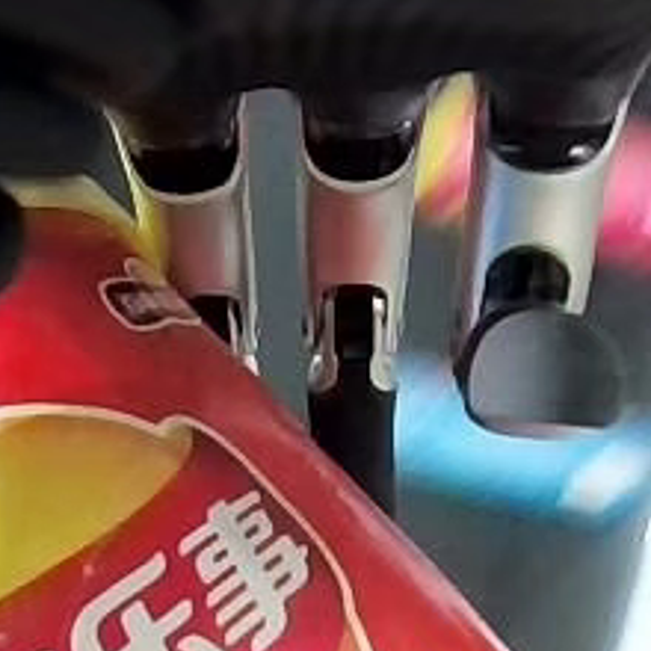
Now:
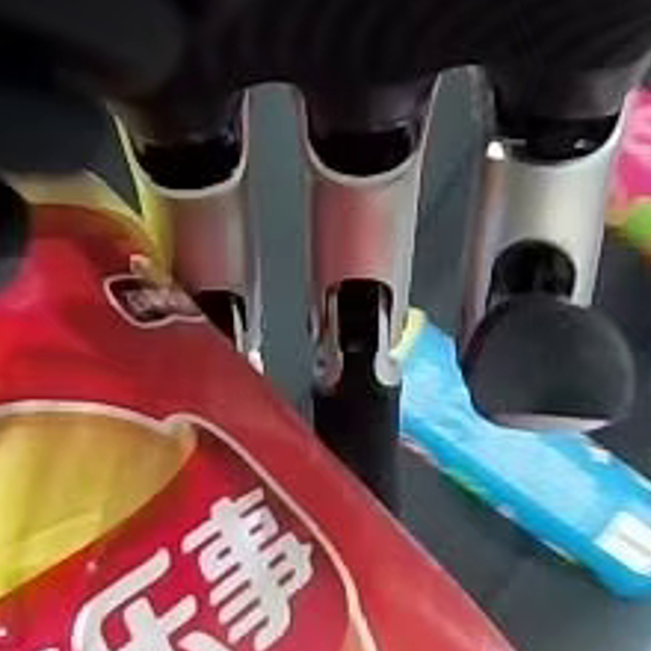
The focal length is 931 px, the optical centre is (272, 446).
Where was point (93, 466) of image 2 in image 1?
moved
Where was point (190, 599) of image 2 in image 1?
moved
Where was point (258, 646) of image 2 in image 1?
moved
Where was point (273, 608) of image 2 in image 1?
moved
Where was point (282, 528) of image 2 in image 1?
moved
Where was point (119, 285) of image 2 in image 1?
on the gripper
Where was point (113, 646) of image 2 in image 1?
moved
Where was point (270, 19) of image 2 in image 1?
on the gripper
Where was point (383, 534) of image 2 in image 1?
on the gripper
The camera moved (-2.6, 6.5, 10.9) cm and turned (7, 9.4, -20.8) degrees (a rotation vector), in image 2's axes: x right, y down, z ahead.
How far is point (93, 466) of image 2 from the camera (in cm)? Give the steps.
In image 1: it moved, so can't triangulate
Estimated depth ≈ 10.1 cm
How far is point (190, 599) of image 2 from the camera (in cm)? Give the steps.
In image 1: it moved, so can't triangulate
Estimated depth ≈ 9.5 cm
